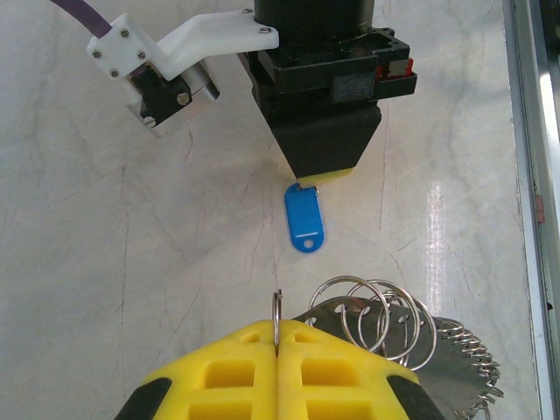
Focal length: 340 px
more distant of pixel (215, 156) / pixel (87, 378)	Pixel (215, 156).
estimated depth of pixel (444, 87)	26.2 cm.
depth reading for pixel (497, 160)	24.1 cm.
